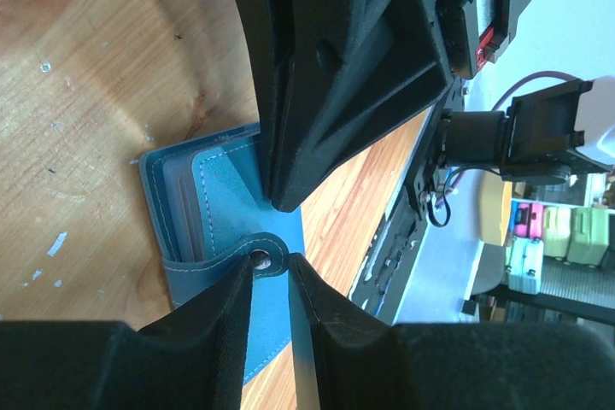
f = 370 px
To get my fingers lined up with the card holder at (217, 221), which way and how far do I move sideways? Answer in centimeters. left: 2 centimeters
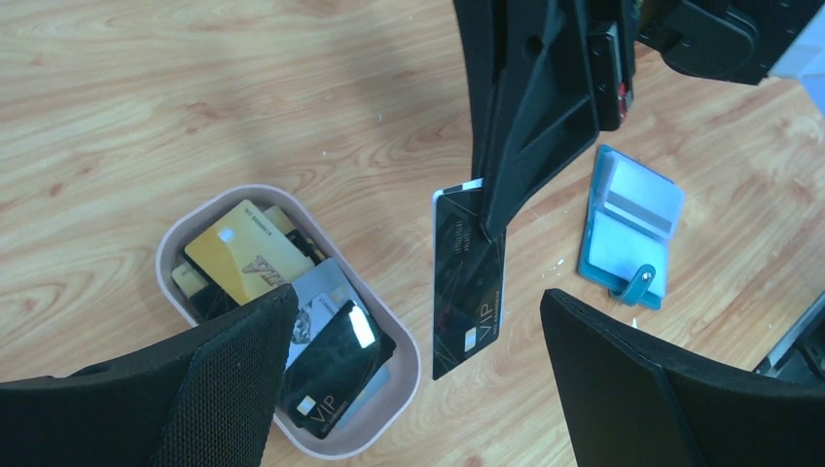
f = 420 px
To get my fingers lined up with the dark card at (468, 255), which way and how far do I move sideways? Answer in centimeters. right: 2 centimeters
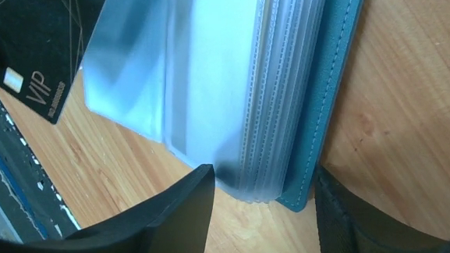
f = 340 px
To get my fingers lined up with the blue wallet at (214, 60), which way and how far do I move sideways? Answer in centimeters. left: 2 centimeters
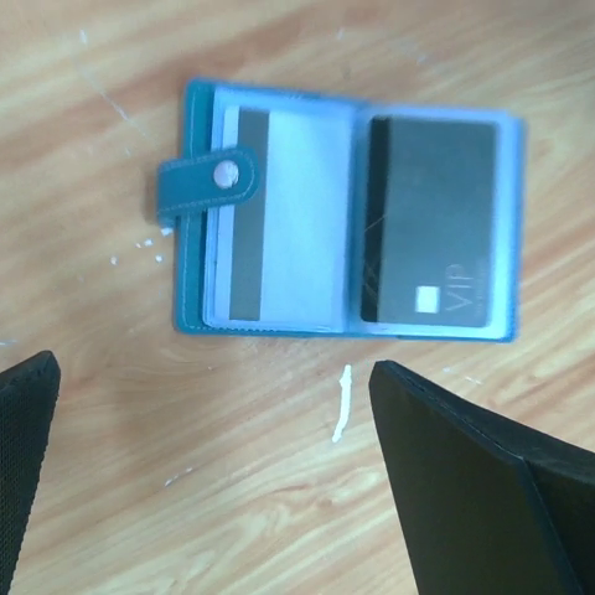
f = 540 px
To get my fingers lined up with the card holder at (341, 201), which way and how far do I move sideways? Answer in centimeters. right: 5 centimeters
